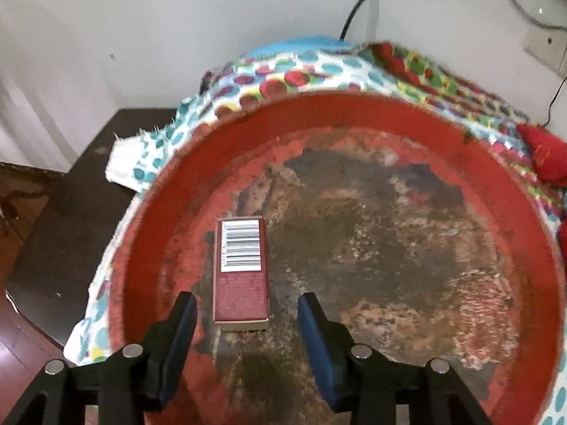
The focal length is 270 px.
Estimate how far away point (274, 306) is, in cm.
16.1
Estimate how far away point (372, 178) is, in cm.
20.5
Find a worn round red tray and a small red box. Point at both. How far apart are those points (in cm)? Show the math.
Worn round red tray: at (418, 241), depth ≈ 17.2 cm
Small red box: at (240, 240), depth ≈ 15.4 cm
Difference across the image ≈ 13.0 cm
Depth difference = 17.2 - 15.4 = 1.8 cm
Total distance = √(difference across the image² + depth difference²) = √(13.0² + 1.8²) = 13.1 cm
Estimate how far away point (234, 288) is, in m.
0.140
